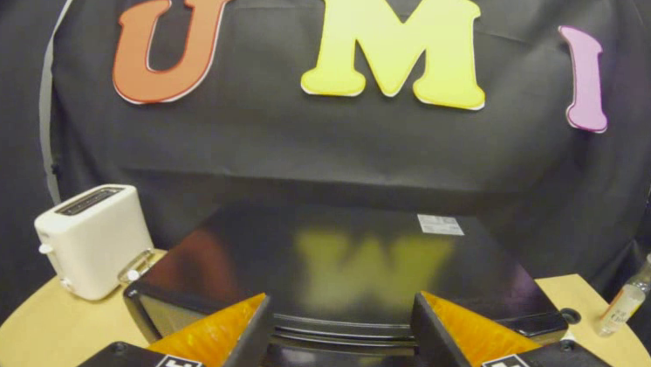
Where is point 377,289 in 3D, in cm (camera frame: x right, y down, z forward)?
(3.6, 8.7, 18.5)

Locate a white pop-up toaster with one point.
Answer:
(92, 238)

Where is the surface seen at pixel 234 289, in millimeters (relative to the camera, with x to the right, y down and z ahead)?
(-66, 85, 178)

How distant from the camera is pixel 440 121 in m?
0.484

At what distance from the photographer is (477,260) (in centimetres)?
21.6

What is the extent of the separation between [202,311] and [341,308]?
0.092 metres

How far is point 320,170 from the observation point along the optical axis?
1.683ft

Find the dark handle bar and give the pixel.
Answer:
(337, 363)

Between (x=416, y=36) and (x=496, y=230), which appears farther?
(x=496, y=230)

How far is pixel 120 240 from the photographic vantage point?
39.3cm

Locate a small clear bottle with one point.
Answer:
[629, 295]

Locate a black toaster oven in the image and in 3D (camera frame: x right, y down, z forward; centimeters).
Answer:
(346, 256), at (1.7, 7.1, 23.1)

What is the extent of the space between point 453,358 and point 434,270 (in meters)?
0.140

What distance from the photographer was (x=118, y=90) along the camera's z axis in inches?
18.61

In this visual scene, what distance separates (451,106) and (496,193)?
0.222m

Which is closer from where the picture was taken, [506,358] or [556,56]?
[506,358]

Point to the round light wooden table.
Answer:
(58, 335)

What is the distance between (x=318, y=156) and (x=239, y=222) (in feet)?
0.830

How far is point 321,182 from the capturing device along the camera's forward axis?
1.682ft

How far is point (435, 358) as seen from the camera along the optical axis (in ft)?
0.296

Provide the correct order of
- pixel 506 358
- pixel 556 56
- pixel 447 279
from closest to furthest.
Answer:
pixel 506 358 < pixel 447 279 < pixel 556 56

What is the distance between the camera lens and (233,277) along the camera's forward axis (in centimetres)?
19.4
